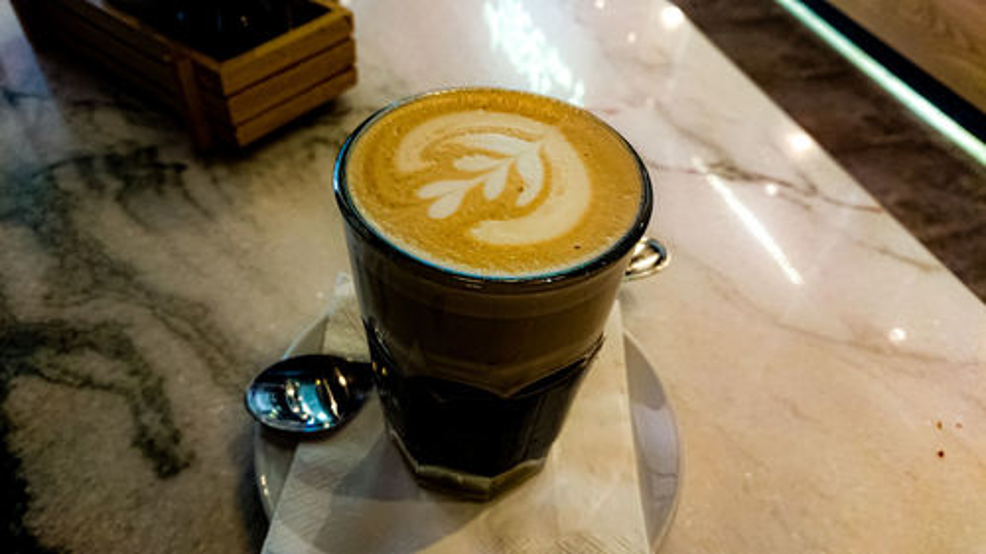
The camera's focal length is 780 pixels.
**Find the distance between the latte and the camera. Measure in cm. Just the number.**
21.3

**Can you measure the latte seen at <495, 184> to the white saucer seen at <641, 416> in cm? Just the number.**
9.9

**Give the true size of the white saucer along its longest axis. Measure in cm. Just the number.**
13.3

